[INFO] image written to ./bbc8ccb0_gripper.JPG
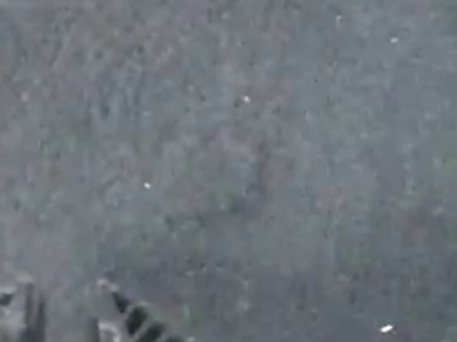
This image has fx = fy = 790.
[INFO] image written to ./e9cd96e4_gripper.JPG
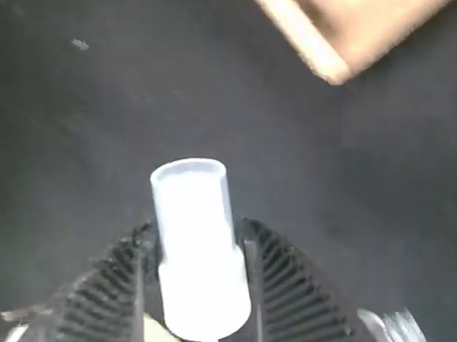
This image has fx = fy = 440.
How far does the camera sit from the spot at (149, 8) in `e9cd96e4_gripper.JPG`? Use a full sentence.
Measured from the camera, the spot at (149, 8) in `e9cd96e4_gripper.JPG` is 19.2 centimeters away.
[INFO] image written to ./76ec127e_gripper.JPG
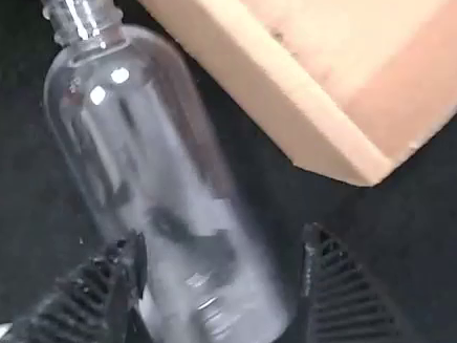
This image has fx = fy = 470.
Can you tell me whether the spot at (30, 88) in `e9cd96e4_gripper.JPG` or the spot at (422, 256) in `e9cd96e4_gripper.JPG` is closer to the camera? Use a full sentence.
Of the spot at (30, 88) in `e9cd96e4_gripper.JPG` and the spot at (422, 256) in `e9cd96e4_gripper.JPG`, the one in front from the camera's view is the spot at (30, 88) in `e9cd96e4_gripper.JPG`.
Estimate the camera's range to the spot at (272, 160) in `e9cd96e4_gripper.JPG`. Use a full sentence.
The camera is separated from the spot at (272, 160) in `e9cd96e4_gripper.JPG` by 21.8 centimeters.
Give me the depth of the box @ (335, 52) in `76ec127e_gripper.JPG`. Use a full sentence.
From the lens, the box @ (335, 52) in `76ec127e_gripper.JPG` is about 16.0 centimeters away.
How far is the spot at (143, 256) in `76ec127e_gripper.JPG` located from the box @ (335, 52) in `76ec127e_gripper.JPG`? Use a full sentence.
The real-world distance between the spot at (143, 256) in `76ec127e_gripper.JPG` and the box @ (335, 52) in `76ec127e_gripper.JPG` is approximately 9.2 centimeters.
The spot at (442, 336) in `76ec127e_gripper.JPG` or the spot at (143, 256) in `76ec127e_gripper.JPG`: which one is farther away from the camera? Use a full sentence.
Comparing how far the spot at (442, 336) in `76ec127e_gripper.JPG` and the spot at (143, 256) in `76ec127e_gripper.JPG` are from the camera, the farther is the spot at (442, 336) in `76ec127e_gripper.JPG`.
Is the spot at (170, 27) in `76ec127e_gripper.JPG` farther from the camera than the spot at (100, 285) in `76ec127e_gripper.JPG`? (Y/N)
Y
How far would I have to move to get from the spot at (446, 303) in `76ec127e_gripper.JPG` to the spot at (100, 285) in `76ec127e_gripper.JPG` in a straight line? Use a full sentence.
The Euclidean distance from the spot at (446, 303) in `76ec127e_gripper.JPG` to the spot at (100, 285) in `76ec127e_gripper.JPG` measures 13.3 centimeters.
